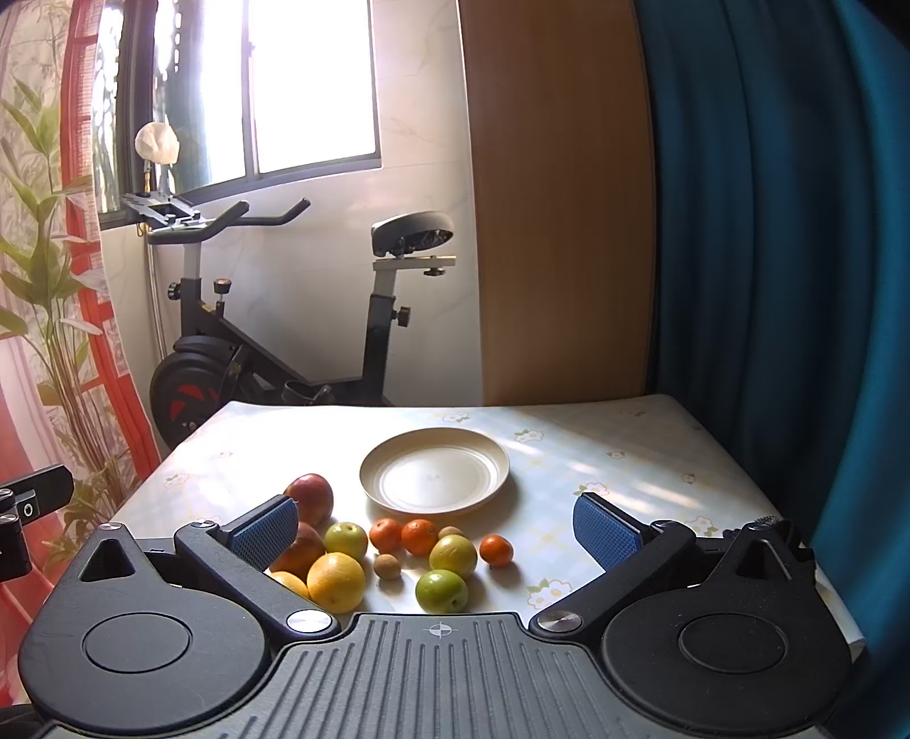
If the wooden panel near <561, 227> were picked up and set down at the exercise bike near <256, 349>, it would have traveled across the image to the left.
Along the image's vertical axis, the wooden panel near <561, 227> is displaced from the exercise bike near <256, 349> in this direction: up.
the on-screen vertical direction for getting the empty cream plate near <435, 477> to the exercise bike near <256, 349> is up
